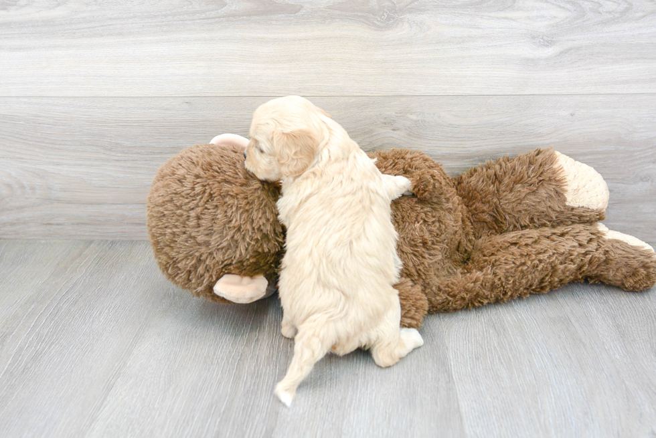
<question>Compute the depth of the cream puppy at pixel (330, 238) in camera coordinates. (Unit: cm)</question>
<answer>approximately 56.6 cm</answer>
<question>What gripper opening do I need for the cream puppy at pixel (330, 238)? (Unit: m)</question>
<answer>approximately 0.100 m</answer>
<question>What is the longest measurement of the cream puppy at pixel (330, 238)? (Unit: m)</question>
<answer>approximately 0.260 m</answer>
